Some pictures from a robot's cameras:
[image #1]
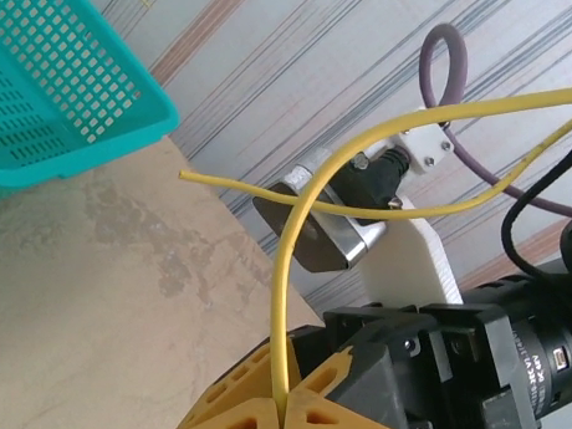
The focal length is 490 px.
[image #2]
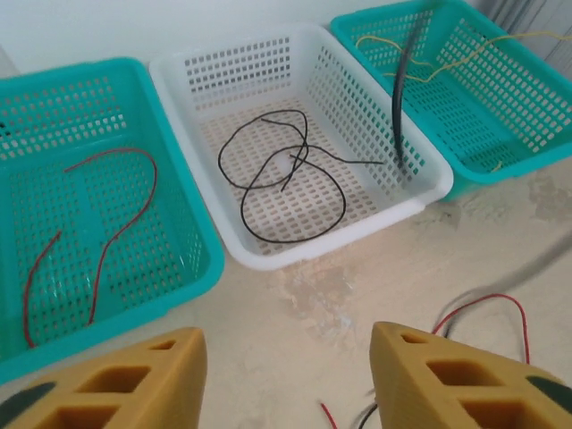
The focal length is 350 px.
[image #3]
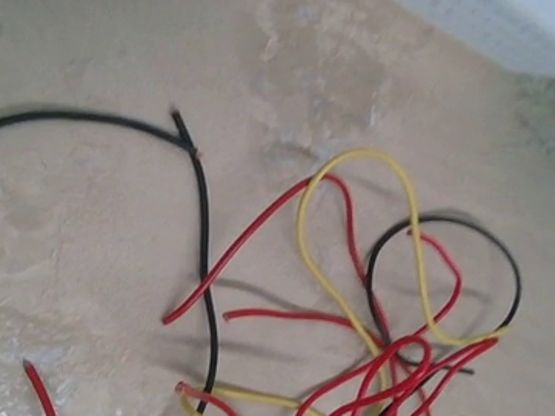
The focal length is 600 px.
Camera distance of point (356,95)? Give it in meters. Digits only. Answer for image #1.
0.665
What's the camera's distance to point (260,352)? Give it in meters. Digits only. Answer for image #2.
0.373
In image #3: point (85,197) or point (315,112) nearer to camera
point (85,197)
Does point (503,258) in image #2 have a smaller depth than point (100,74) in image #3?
No.
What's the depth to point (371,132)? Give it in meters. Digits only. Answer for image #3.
0.310
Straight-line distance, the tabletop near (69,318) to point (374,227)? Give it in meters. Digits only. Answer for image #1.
0.305
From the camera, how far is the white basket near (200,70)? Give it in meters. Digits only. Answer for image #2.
0.500
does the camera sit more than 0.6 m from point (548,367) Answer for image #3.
No.
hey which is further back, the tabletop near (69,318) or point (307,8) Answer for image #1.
point (307,8)
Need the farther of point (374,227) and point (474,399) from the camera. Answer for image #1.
point (374,227)
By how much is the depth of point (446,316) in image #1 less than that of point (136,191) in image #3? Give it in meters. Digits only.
0.075
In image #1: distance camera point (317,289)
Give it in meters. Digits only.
0.767
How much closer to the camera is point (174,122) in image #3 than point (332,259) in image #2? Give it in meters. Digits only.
0.194
